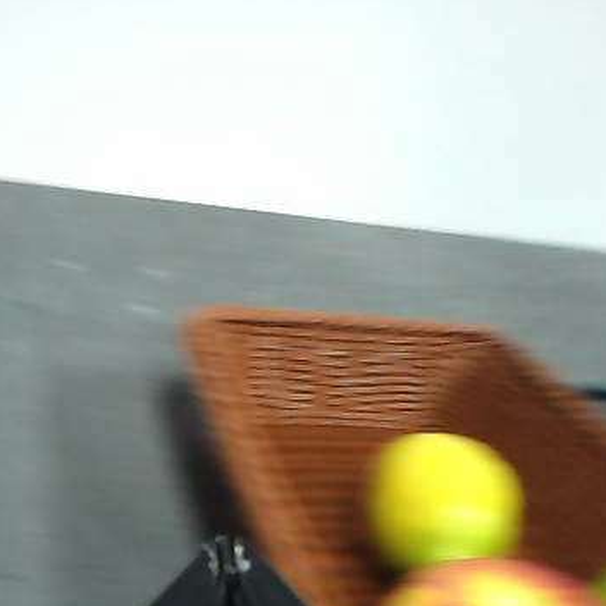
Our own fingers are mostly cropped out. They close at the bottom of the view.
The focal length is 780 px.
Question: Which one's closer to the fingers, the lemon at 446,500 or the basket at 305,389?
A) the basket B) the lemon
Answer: B

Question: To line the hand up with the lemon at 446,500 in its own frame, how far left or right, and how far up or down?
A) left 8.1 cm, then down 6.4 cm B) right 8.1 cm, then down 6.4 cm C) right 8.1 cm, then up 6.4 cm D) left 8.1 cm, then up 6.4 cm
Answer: B

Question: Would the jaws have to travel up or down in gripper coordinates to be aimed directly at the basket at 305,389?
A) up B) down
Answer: B

